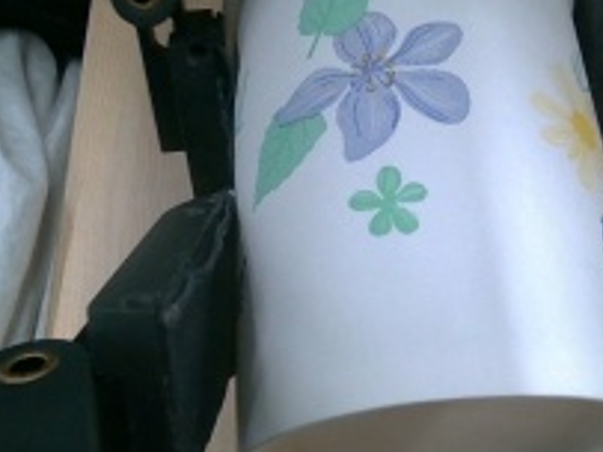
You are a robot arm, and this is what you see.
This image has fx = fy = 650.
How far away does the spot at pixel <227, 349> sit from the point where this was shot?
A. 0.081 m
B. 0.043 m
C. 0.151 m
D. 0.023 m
A
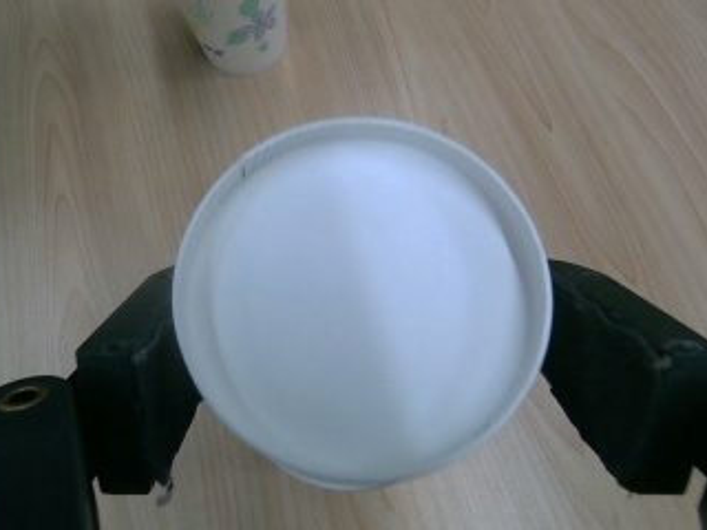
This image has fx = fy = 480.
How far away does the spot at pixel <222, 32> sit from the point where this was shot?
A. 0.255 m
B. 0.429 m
A
